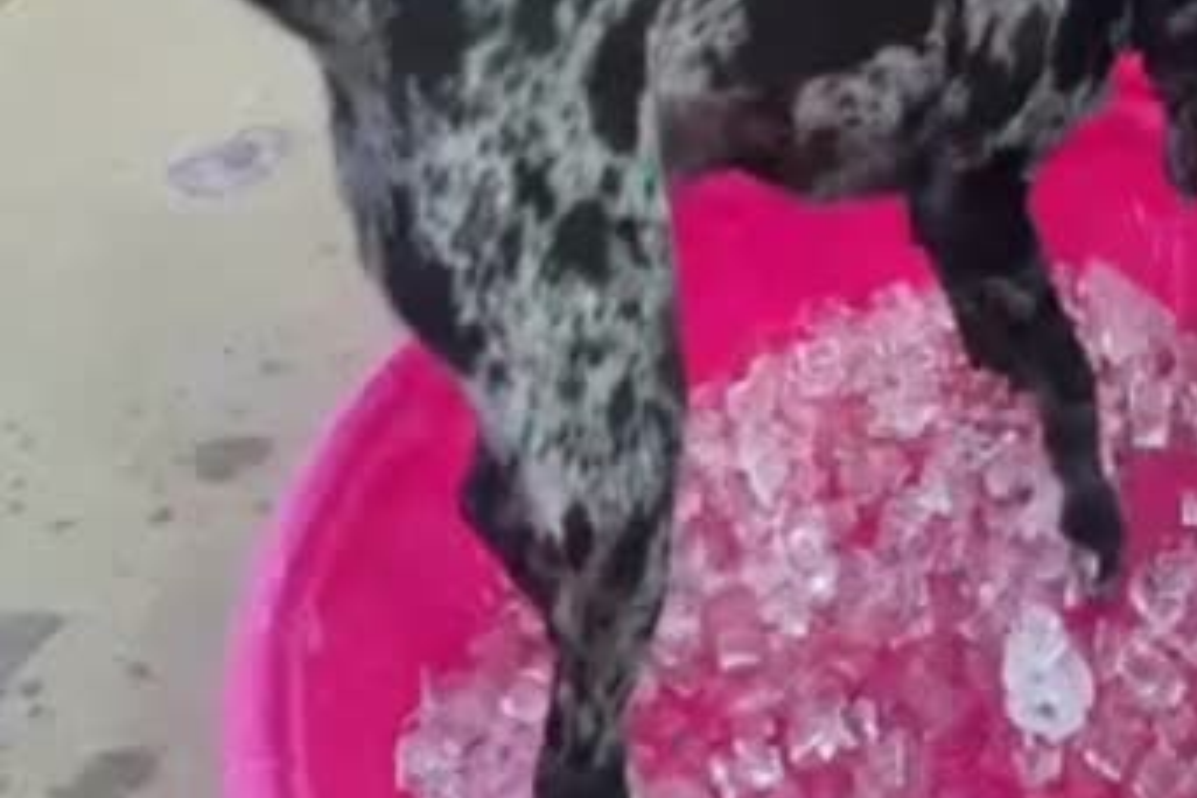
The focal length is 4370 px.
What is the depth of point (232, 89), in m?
2.81
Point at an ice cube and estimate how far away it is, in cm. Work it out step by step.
Location: (1044, 677)
Opposite edges: (1030, 607), (1058, 740)
Size in the image = √((1058 − 1030)² + (740 − 607)²) = 136 px
Physical size ≈ 7.5 cm
Depth = focal length × physical size / size in the image = 4370 × 7.5 / 136 = 241.0 cm
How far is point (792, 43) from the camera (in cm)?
194.2
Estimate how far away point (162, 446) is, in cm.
255.9
